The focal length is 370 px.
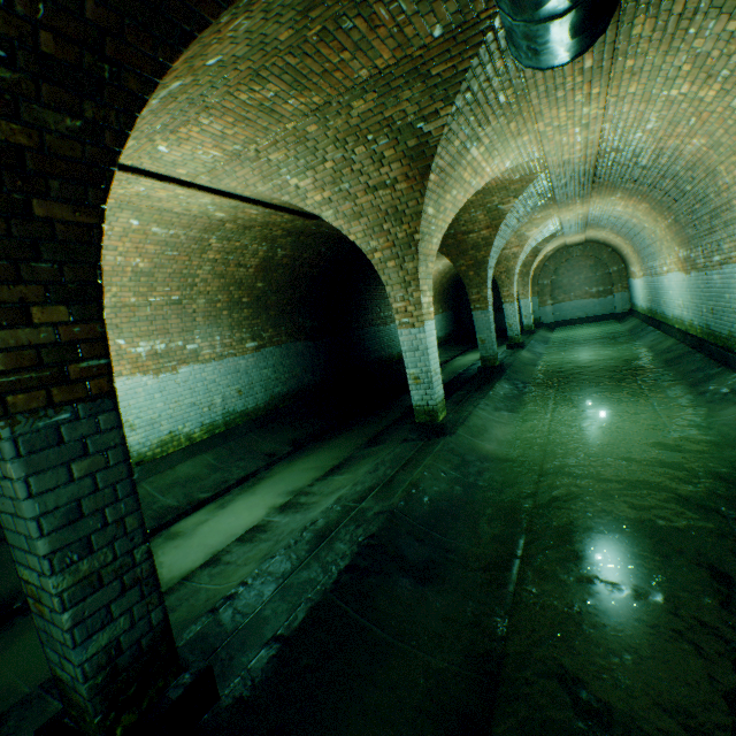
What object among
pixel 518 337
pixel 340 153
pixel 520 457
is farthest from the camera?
pixel 518 337

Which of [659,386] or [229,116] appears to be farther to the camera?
[659,386]

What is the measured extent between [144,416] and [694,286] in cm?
1256

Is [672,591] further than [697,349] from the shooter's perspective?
No

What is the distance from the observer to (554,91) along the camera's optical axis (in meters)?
4.29

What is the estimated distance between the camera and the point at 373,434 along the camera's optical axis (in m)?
8.45

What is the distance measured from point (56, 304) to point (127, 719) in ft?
6.83

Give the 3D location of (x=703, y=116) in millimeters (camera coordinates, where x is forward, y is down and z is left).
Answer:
(4797, -3275, -4370)

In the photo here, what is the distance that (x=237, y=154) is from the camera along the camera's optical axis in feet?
15.1

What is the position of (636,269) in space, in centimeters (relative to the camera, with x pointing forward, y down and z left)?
(1662, -444, -1213)

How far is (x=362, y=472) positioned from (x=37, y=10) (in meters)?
5.21

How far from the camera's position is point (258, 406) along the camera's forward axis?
9.25 m

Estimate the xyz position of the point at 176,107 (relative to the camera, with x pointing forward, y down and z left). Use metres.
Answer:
(3.43, -2.43, 1.79)

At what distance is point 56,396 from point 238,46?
9.30ft

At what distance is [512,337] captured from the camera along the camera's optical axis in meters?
14.7

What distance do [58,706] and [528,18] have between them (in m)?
5.38

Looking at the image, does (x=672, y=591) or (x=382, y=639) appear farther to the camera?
(x=672, y=591)

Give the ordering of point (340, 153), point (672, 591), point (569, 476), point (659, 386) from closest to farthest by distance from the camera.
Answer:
1. point (672, 591)
2. point (340, 153)
3. point (569, 476)
4. point (659, 386)

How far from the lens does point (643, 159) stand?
690 cm

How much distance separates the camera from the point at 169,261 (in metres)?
6.81

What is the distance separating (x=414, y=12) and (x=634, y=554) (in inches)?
197

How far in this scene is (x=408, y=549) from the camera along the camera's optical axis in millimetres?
3533

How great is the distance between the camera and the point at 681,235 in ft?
29.4
